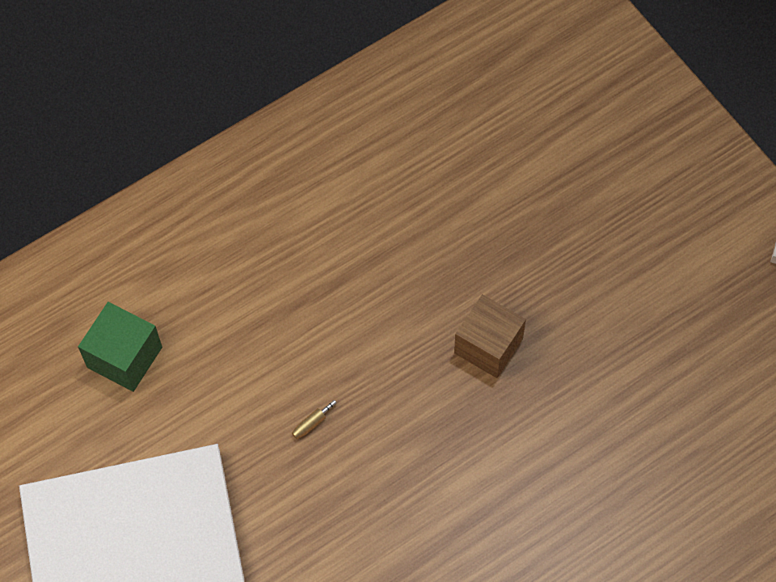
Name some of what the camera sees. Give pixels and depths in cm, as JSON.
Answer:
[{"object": "cube", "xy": [120, 346], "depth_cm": 130.0}]

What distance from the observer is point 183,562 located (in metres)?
1.25

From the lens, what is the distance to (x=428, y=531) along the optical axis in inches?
50.48

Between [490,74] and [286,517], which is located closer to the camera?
[286,517]

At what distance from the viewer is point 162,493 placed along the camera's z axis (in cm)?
127.5

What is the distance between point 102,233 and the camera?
1.39 metres

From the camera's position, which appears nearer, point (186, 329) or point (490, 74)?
point (186, 329)

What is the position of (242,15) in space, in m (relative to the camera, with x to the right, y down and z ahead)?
(-0.189, -0.359, 2.282)

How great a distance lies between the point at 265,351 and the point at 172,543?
17.1 centimetres

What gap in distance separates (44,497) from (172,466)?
0.10 metres

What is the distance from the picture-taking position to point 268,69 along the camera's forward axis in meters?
2.25

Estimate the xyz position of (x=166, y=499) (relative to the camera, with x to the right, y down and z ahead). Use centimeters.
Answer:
(-16.1, 15.2, 127.3)

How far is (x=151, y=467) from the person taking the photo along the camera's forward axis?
1284mm

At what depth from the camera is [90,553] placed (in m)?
1.26

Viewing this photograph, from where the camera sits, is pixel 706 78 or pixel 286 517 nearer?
pixel 286 517

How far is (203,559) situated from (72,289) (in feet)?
0.82

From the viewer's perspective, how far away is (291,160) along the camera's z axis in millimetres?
1412

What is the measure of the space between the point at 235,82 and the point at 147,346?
97.9 cm
